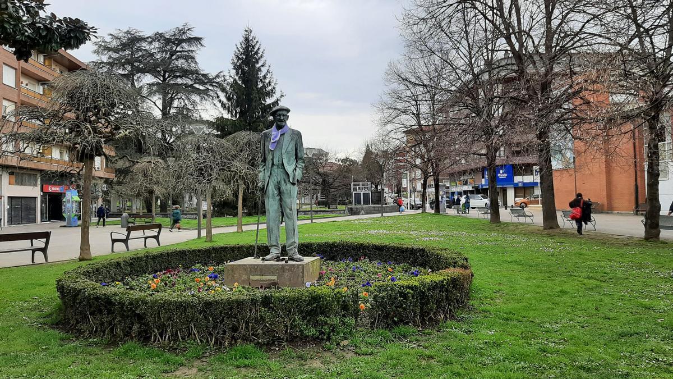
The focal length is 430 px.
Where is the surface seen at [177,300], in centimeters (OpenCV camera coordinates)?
(-179, 125, 480)

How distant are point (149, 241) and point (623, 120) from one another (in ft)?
57.6

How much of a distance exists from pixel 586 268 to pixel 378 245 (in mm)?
4501

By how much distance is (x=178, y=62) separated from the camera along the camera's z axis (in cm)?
3906

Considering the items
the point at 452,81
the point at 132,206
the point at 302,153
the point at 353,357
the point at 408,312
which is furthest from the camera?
the point at 132,206

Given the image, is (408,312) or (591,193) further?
(591,193)

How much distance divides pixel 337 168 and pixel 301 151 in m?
56.4

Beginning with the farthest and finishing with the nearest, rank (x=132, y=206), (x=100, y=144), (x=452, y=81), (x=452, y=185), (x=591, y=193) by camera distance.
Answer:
(x=452, y=185), (x=132, y=206), (x=591, y=193), (x=452, y=81), (x=100, y=144)

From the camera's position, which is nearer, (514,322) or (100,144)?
(514,322)

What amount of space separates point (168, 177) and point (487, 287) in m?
22.5

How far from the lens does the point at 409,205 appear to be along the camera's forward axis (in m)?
59.7

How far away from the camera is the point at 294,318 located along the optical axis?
4832 millimetres

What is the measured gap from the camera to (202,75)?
39438 mm

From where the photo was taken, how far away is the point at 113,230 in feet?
83.2

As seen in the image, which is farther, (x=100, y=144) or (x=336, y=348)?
(x=100, y=144)

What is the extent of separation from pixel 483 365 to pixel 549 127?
10.8 meters

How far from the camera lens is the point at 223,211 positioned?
1602 inches

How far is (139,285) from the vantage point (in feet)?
24.4

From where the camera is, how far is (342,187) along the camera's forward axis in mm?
62281

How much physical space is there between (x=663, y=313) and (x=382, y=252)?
5.38 m

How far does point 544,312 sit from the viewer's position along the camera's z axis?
5.92 meters

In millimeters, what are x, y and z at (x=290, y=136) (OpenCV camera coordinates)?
(-798, -919, 7344)

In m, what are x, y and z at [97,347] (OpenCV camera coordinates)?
(-2.67, 1.77, 4.76)
